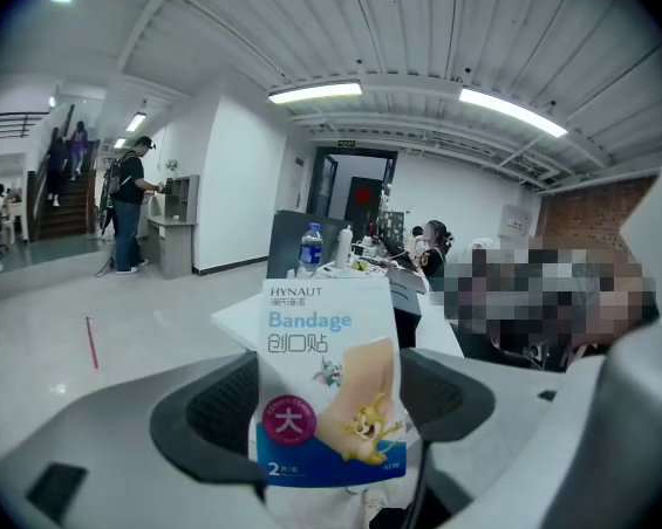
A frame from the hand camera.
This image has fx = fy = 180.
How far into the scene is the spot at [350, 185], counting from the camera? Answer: ~3.9 m.
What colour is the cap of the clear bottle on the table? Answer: The bottle's cap is blue.
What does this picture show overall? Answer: A wide-angle view of a bright indoor workspace with a package in front of the gripper, a cluttered white table, several people and a staircase in the background.
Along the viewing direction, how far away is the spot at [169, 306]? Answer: ~1.4 m.
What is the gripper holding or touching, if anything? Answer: A package of bandages
